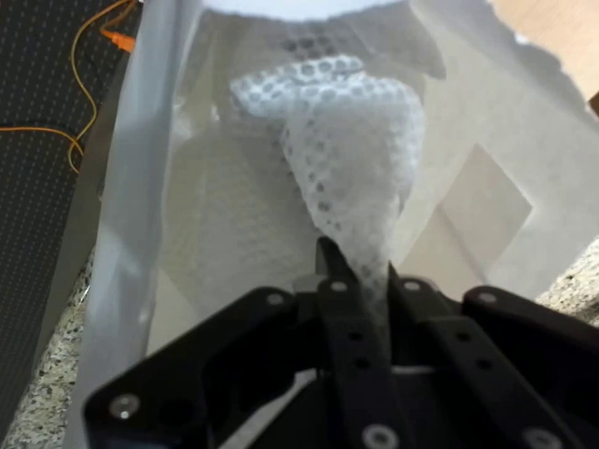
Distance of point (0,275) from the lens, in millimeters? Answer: 1477 mm
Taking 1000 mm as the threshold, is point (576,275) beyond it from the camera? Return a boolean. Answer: false
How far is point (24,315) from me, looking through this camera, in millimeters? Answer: 1609 mm
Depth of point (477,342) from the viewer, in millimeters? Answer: 99 mm
